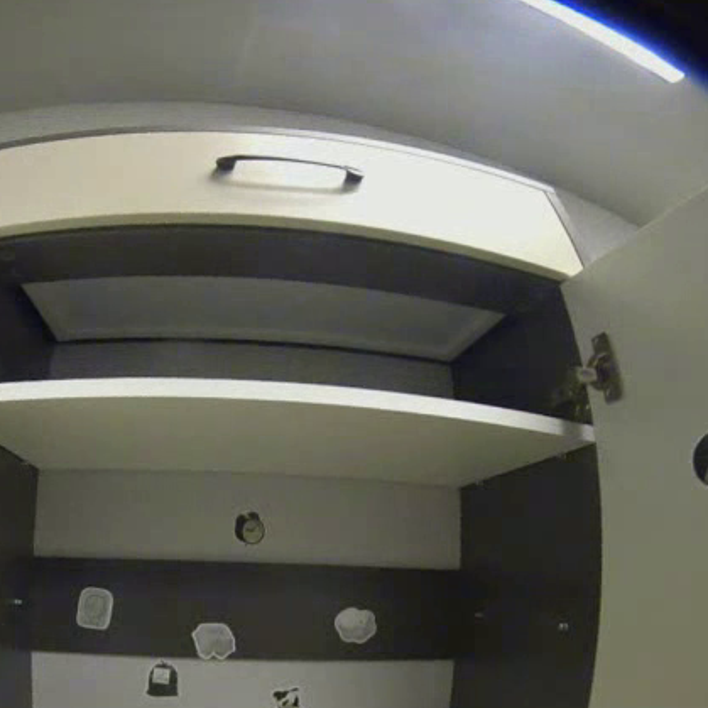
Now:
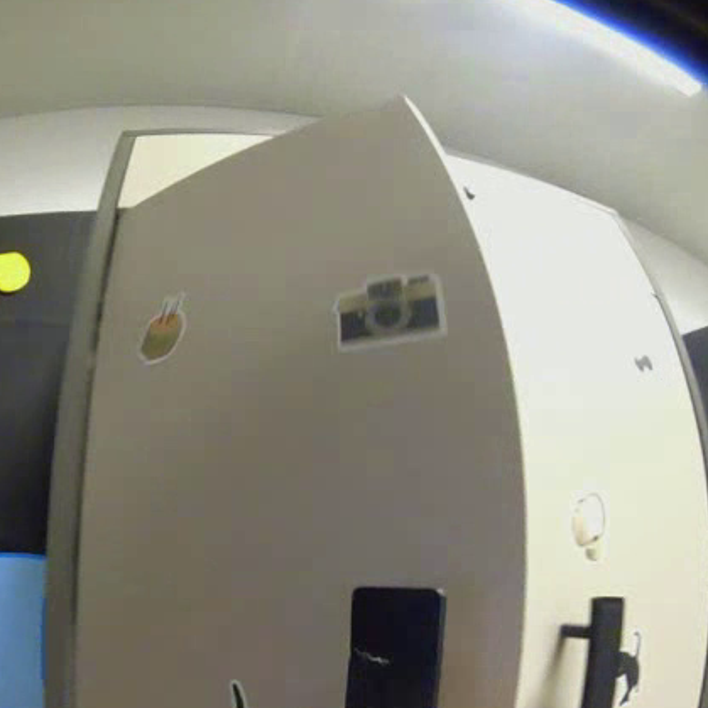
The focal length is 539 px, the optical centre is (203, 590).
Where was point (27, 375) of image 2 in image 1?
out of view
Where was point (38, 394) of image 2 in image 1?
out of view
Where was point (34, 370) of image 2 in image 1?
out of view
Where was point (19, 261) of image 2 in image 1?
out of view
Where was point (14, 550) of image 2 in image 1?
out of view
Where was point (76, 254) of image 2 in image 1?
hidden
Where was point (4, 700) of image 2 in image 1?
out of view
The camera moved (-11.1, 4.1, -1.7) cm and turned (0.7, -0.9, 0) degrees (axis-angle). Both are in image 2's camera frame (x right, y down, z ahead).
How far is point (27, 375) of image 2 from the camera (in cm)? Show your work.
Match in image 1: out of view, so can't triangulate
Depth ≈ 74.9 cm
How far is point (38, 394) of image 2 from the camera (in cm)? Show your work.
Match in image 1: out of view, so can't triangulate
Depth ≈ 75.2 cm
